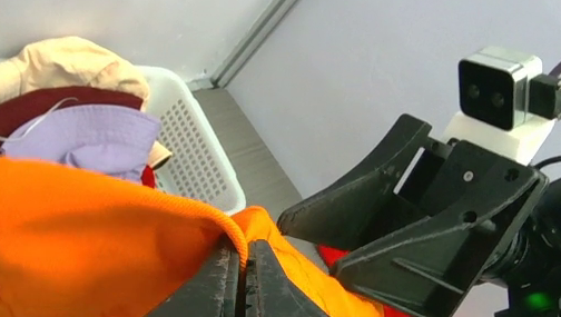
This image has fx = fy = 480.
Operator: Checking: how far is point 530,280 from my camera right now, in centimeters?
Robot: 35.4 cm
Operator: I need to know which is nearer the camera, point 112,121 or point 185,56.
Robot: point 112,121
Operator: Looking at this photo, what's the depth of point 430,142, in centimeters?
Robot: 32.4 cm
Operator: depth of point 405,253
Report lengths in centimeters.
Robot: 25.5 cm
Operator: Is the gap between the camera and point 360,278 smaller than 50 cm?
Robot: yes
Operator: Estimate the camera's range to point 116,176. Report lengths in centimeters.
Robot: 63.8 cm
